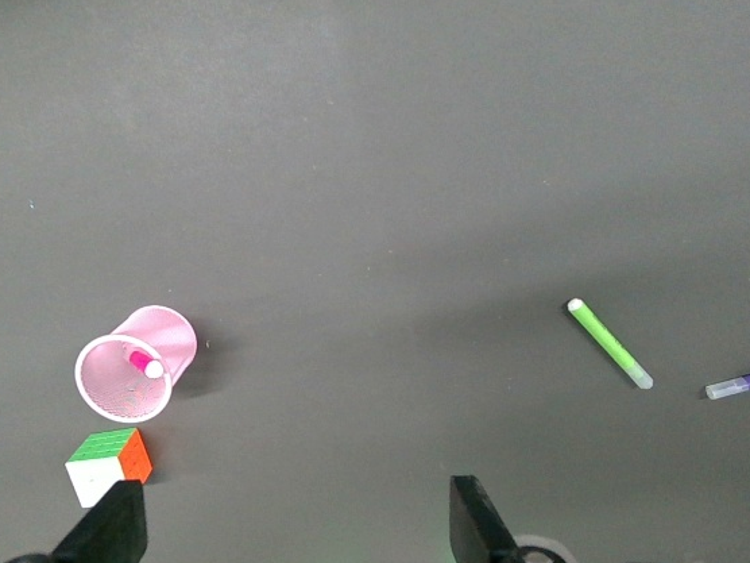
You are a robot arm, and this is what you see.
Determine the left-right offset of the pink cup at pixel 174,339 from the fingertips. 0.149 m to the left
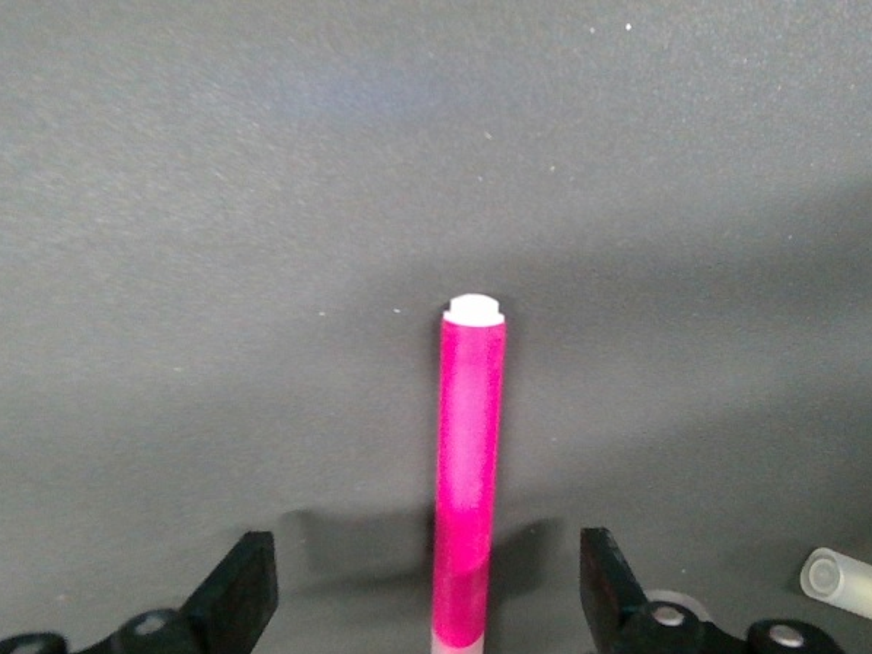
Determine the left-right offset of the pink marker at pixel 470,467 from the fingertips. 0.012 m to the right
